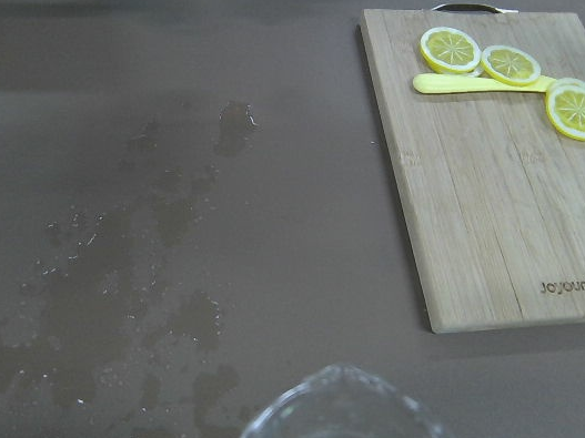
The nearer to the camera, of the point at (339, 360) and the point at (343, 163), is the point at (339, 360).
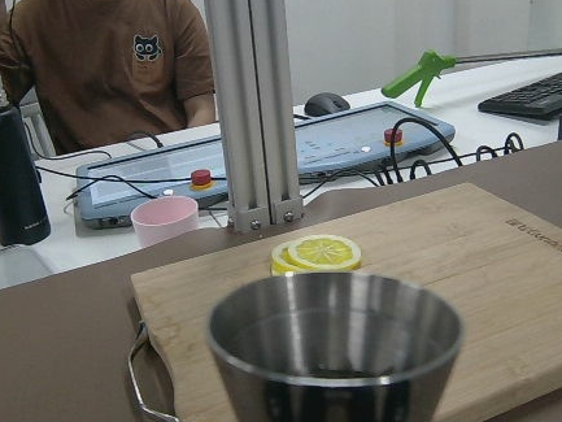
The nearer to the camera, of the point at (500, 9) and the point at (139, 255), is the point at (139, 255).
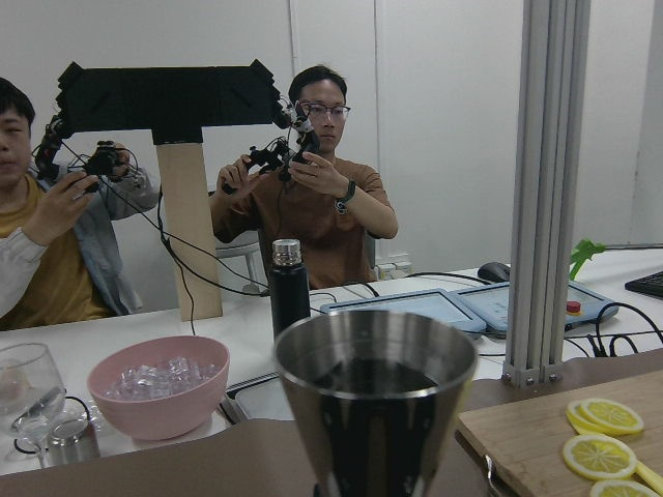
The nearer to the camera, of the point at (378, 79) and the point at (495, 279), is the point at (495, 279).
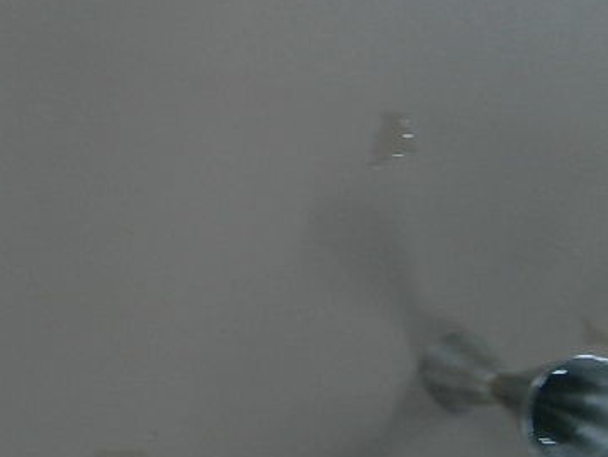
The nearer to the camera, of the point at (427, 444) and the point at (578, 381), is the point at (578, 381).
